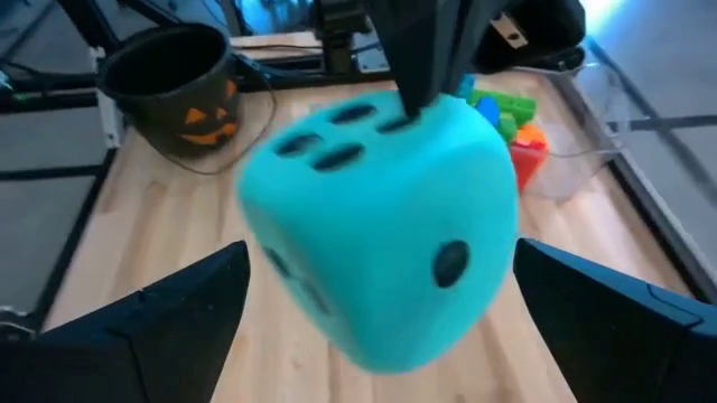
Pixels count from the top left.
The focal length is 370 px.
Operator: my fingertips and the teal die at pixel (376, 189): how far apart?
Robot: My estimate: 2.2 cm.
